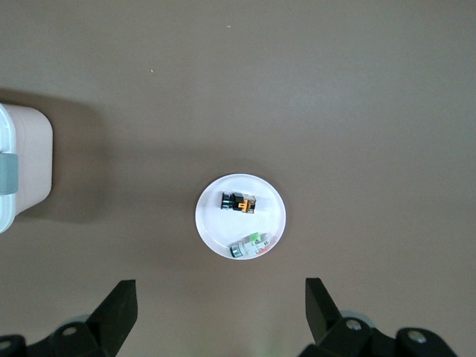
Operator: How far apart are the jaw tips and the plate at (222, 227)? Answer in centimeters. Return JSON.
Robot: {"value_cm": 44.9}
